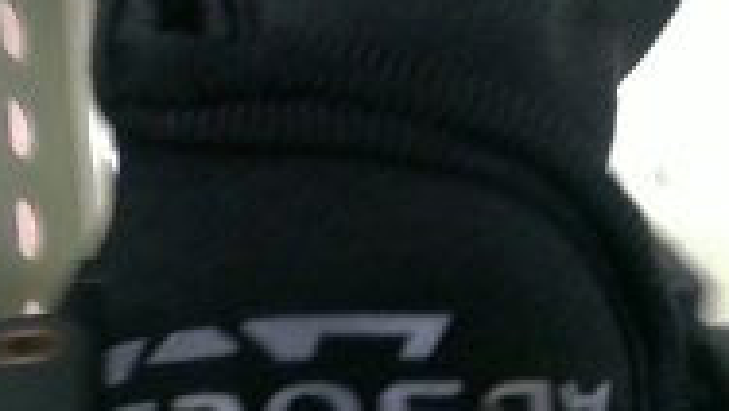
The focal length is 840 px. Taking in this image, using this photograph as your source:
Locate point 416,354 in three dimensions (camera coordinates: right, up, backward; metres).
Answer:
(0.004, -0.012, -0.068)

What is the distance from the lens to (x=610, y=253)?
7.9cm

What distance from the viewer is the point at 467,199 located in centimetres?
7.5

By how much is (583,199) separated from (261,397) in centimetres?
3.5

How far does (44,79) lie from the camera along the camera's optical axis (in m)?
0.133

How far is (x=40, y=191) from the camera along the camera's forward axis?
0.400ft

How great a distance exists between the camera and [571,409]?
70 mm

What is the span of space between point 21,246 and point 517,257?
0.078 m

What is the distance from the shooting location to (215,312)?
71 millimetres

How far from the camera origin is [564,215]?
7.8cm

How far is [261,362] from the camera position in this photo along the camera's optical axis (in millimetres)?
67

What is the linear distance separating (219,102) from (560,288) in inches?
1.37

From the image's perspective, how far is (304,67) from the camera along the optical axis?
7.7cm

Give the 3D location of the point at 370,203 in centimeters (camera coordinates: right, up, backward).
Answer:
(0.0, 0.0, -7.4)

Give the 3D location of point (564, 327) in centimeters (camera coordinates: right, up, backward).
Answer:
(1.7, -1.0, -7.3)

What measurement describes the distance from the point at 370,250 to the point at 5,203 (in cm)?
7.1

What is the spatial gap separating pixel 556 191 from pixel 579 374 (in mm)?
17
